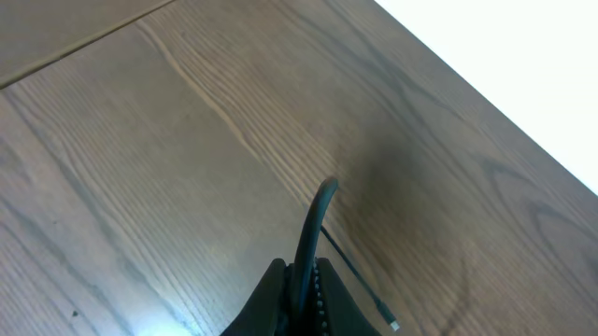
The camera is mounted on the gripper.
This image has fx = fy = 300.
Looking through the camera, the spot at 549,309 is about 391 mm away.
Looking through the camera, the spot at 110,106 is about 404 mm away.
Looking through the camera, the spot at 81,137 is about 386 mm away.
